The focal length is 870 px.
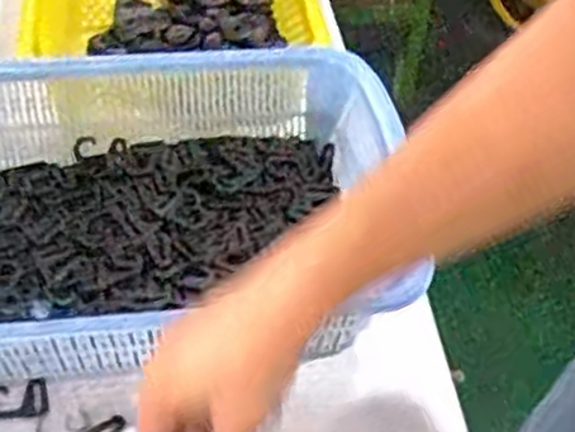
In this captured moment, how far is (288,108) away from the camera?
71.9 centimetres

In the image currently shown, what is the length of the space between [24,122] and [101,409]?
9.56 inches

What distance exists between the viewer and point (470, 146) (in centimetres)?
38.1

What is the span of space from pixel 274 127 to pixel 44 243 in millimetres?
209

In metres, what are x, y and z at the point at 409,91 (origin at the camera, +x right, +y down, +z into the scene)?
(0.233, -0.236, 1.639)

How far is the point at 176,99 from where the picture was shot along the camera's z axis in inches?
27.43

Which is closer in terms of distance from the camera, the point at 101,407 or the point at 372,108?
the point at 101,407

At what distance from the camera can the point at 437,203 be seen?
0.385 meters

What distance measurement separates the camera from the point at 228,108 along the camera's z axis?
71.2 centimetres

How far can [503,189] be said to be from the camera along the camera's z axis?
384 millimetres

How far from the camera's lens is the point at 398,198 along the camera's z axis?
385 mm

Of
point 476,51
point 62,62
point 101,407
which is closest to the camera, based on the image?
point 101,407

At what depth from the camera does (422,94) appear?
1.636 metres

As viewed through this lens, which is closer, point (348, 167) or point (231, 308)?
point (231, 308)

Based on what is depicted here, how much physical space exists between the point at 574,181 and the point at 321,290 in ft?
0.399

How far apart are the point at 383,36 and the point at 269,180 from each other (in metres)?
0.908

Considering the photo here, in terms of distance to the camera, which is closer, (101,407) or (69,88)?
(101,407)

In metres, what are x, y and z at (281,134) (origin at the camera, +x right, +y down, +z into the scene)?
(-0.005, -0.069, 0.729)

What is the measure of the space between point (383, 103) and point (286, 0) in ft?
1.261

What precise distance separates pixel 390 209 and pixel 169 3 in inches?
21.89

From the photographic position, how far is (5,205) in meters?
0.678

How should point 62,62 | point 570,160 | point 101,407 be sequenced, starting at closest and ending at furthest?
point 570,160
point 101,407
point 62,62

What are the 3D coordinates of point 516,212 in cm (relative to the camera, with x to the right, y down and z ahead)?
(10.2, -0.2, 38.5)
